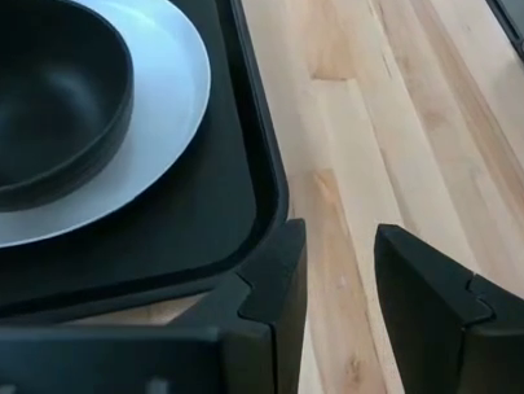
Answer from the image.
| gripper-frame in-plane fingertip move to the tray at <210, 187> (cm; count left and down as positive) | [7.9, 6.6] |
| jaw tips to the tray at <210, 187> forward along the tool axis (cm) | 18.7 |
